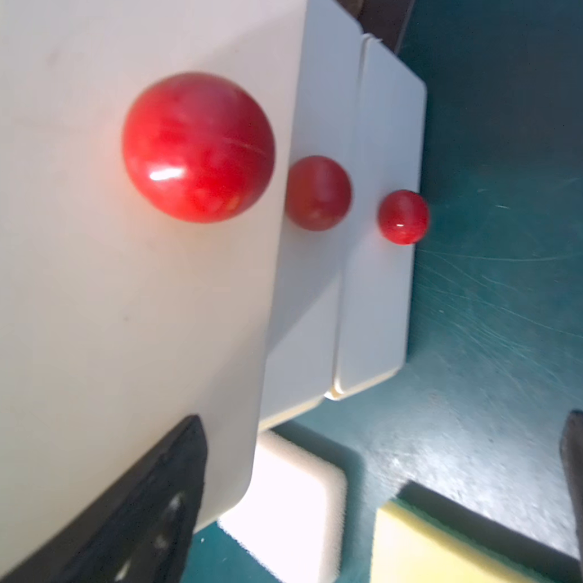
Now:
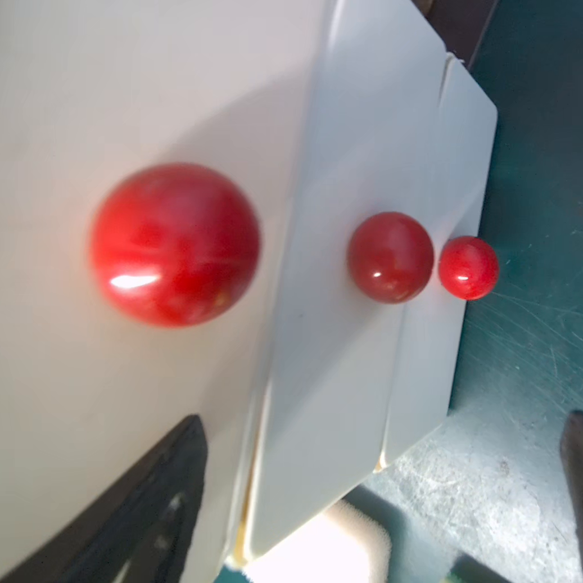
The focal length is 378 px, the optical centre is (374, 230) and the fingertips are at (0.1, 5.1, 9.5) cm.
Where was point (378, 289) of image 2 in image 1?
[307, 219]
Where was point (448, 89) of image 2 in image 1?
[368, 65]
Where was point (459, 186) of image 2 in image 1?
[393, 151]
